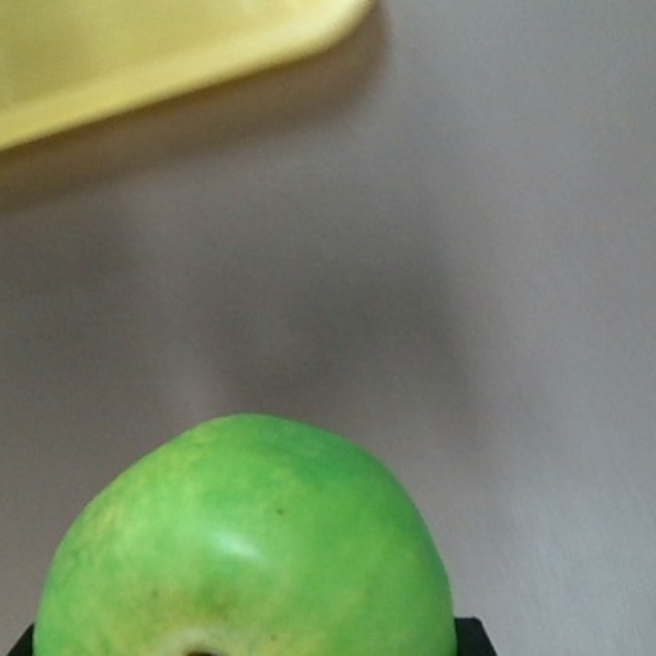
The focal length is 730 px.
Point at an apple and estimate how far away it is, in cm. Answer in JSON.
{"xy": [244, 655], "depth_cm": 11.6}
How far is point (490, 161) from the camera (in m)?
0.294
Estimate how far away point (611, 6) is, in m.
0.286
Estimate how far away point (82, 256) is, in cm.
33.1
